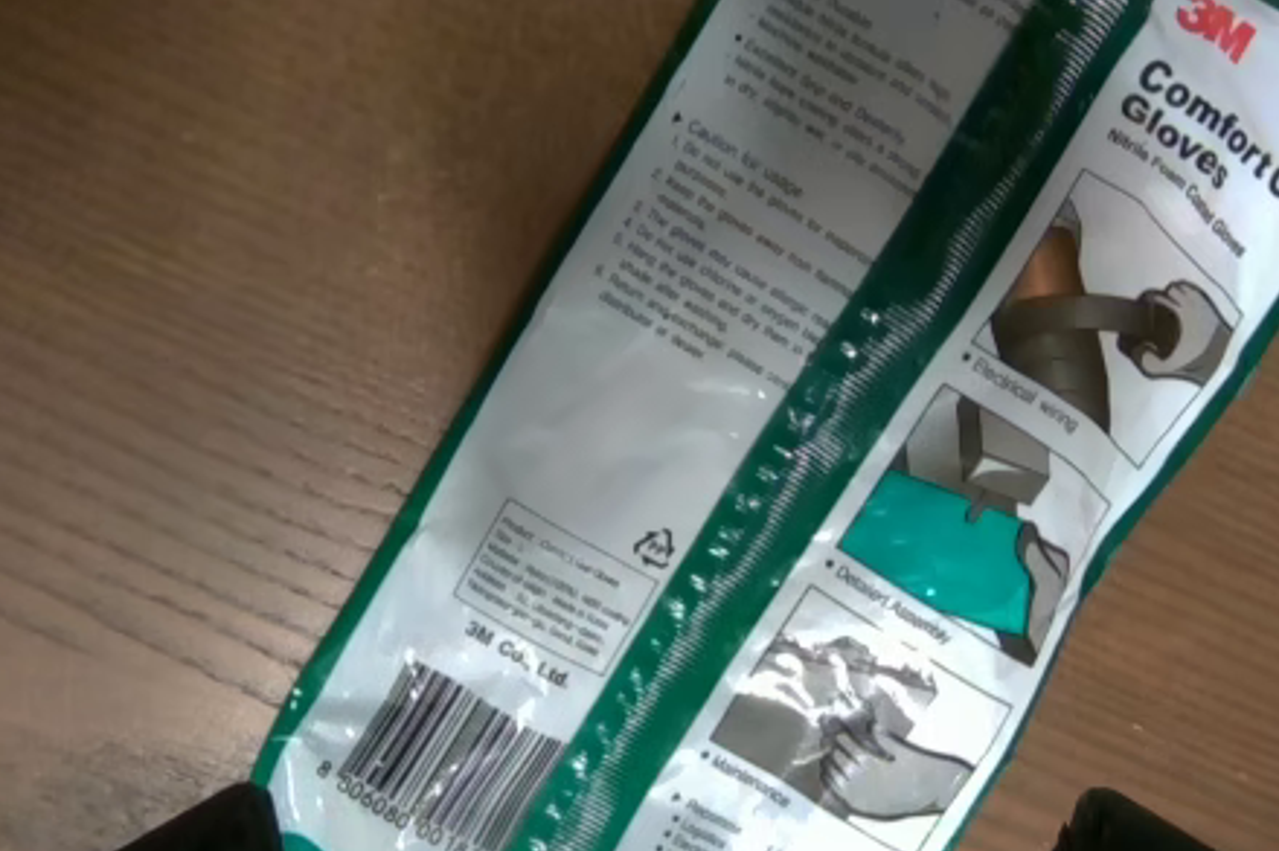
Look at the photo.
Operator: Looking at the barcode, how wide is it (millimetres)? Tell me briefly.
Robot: Maybe 35 mm.
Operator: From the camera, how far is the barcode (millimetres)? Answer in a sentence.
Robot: Its depth is about 191 mm.
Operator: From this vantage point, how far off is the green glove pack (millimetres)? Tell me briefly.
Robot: Looks like 178 mm.
